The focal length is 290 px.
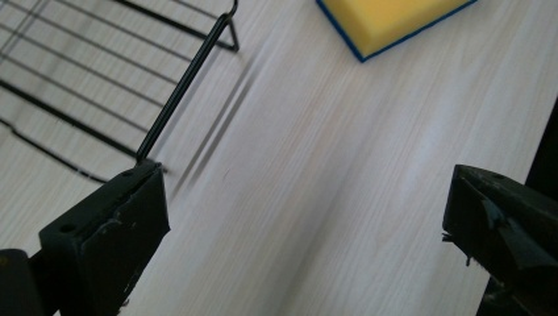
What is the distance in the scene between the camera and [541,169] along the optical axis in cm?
18.8

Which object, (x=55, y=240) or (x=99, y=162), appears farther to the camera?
(x=99, y=162)

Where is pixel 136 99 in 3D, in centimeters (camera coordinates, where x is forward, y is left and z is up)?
(21.7, 10.9, 4.5)

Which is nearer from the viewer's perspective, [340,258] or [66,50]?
[340,258]

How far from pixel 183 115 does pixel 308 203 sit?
0.11 meters

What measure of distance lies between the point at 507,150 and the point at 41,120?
33.9 cm

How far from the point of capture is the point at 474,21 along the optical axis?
0.702 ft

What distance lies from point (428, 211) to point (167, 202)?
17.6cm

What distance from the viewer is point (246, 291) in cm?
18.3

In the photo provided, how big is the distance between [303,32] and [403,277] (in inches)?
7.39

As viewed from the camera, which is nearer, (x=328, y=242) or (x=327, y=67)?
(x=328, y=242)

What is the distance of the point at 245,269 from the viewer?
0.18m

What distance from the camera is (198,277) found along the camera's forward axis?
0.610ft

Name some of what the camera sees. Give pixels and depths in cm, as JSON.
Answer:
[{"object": "sponge", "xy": [387, 21], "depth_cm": 18.6}]

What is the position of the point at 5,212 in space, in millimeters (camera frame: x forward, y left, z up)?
(202, 194, -39)

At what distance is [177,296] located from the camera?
18.4cm

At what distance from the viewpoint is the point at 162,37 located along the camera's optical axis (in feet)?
0.75

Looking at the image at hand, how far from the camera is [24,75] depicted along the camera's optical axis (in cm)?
22.9
